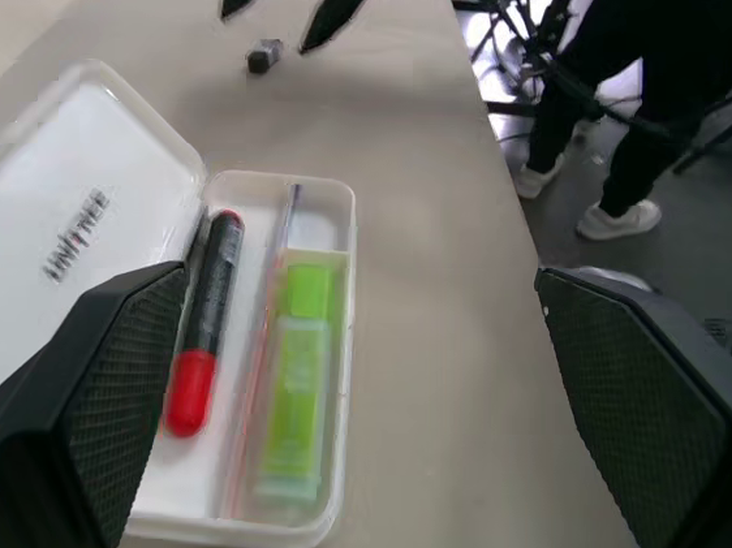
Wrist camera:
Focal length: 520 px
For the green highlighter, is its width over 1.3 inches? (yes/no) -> No.
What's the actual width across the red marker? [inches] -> 0.6 inches.
